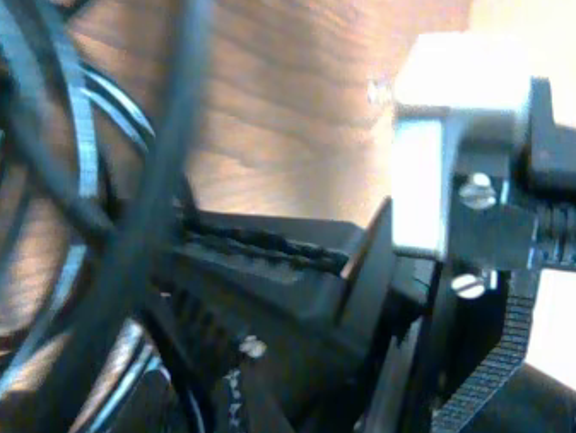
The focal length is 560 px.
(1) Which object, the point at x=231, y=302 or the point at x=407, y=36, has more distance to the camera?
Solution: point at x=407, y=36
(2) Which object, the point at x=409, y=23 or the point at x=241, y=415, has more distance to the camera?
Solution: point at x=409, y=23
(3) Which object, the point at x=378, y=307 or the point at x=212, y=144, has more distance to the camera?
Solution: point at x=212, y=144
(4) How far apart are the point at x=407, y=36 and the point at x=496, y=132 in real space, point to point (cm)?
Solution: 49.1
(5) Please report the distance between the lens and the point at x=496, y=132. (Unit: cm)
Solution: 9.9
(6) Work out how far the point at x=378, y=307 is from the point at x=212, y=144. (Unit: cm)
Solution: 12.1
